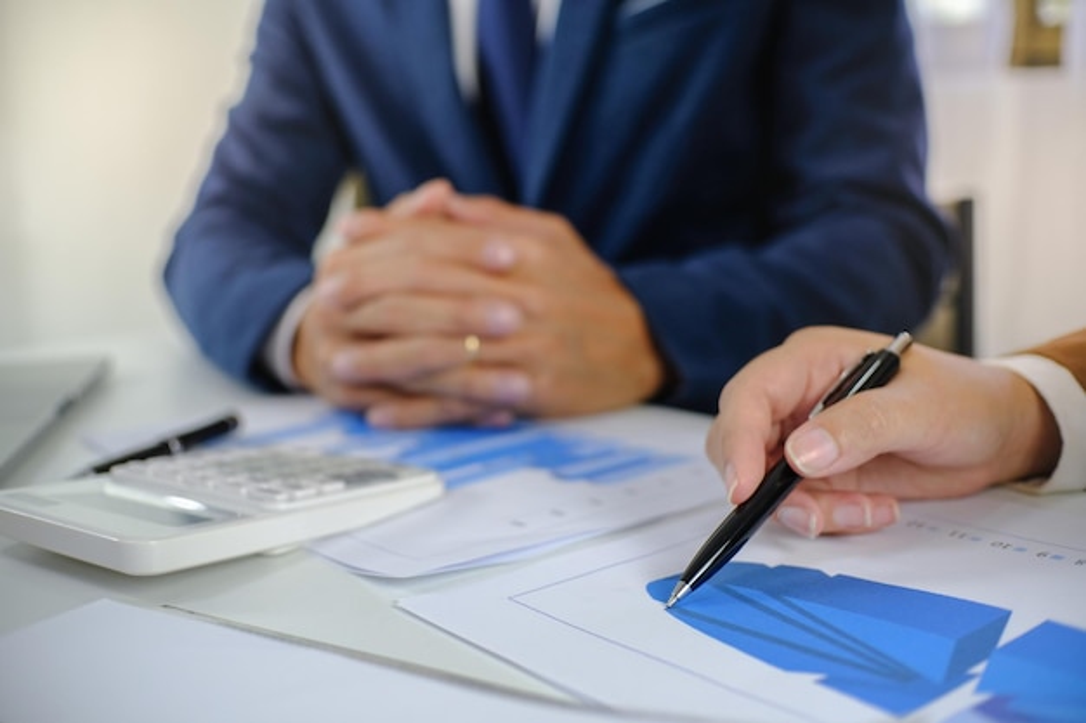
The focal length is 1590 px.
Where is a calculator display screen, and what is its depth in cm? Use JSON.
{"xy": [148, 508], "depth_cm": 59.8}
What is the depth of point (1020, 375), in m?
0.64
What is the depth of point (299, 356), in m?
0.89
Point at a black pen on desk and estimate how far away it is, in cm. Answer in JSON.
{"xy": [783, 474], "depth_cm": 55.9}
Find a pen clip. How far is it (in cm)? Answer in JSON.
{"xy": [840, 384], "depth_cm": 59.5}
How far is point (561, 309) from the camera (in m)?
0.83
